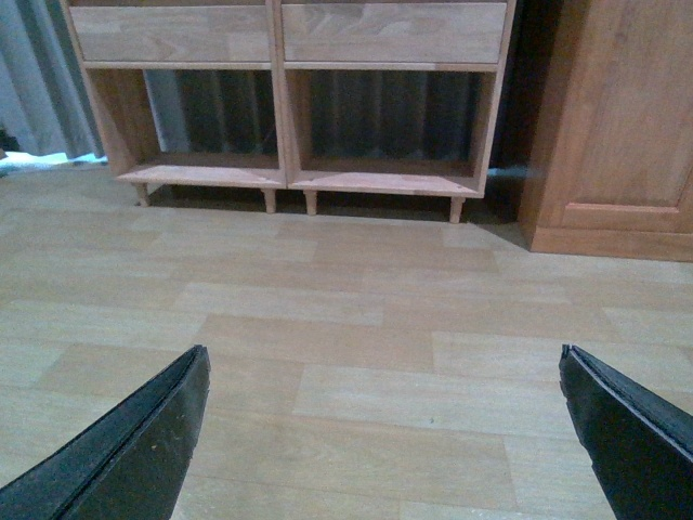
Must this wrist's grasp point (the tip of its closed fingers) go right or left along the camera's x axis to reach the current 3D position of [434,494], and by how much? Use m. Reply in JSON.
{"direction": "right", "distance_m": 0.117}

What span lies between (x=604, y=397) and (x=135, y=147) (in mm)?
1647

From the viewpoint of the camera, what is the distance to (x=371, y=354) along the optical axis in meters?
0.85

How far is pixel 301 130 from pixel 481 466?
109.3 centimetres

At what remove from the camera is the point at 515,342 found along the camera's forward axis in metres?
0.87

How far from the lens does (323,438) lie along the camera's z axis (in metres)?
0.69

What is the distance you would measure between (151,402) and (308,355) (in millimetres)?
782

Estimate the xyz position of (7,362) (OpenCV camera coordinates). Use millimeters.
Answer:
(-650, 186, 817)

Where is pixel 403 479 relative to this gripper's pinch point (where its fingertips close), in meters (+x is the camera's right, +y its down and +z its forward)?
(0.075, 0.290, 0.526)

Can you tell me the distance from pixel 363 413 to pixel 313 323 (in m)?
0.26

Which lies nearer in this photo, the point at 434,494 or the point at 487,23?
the point at 434,494

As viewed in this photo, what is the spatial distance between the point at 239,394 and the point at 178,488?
71.6cm

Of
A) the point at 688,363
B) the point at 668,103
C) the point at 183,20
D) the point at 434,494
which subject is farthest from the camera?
the point at 183,20

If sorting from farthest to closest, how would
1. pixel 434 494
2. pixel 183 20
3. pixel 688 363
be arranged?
pixel 183 20 → pixel 688 363 → pixel 434 494

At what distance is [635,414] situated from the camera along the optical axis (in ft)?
0.25

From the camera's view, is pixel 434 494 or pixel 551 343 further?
pixel 551 343

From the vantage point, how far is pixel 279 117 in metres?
1.24

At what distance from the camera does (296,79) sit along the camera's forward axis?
1269 millimetres

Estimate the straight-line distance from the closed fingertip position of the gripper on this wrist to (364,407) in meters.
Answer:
0.67

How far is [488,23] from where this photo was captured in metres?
1.03

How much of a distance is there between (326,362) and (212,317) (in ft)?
0.93

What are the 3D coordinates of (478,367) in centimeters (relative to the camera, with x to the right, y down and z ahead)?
(24.9, 19.4, 81.6)

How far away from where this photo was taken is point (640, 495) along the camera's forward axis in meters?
0.08

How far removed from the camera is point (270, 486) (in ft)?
2.03

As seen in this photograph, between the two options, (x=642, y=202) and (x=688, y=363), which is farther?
(x=642, y=202)

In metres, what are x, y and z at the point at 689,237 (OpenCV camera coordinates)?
(0.884, -0.071, 1.101)

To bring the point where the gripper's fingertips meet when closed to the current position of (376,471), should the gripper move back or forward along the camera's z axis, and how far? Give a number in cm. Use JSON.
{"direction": "forward", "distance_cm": 53.6}
